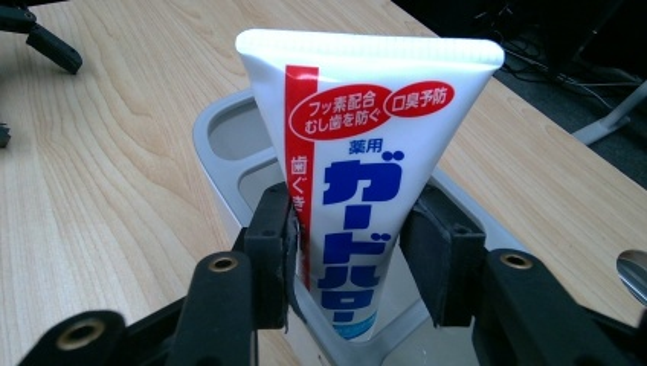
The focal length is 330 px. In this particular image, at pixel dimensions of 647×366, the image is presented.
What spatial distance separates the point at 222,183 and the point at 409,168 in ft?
0.234

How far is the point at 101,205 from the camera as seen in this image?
0.234 m

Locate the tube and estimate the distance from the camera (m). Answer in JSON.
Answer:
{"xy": [366, 153], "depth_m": 0.070}

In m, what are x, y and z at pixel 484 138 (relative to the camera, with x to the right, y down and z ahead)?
(0.153, -0.043, 0.314)

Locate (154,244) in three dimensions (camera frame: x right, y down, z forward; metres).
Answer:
(-0.112, 0.042, 0.221)

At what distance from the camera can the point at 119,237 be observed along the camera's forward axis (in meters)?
0.221

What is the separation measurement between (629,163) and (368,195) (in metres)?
1.718

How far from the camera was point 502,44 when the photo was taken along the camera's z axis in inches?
67.55

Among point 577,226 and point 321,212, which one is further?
point 577,226

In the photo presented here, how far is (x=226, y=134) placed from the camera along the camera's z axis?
0.145m

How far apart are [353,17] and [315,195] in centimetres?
40.5

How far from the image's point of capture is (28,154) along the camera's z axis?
0.829 feet

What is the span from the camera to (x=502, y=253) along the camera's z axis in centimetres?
6.9

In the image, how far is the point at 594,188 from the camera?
0.291 meters

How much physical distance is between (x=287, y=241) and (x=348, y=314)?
0.042 m

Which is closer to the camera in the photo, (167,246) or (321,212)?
(321,212)

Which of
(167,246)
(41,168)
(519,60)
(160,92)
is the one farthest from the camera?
(519,60)

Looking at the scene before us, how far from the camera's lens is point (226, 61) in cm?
34.1
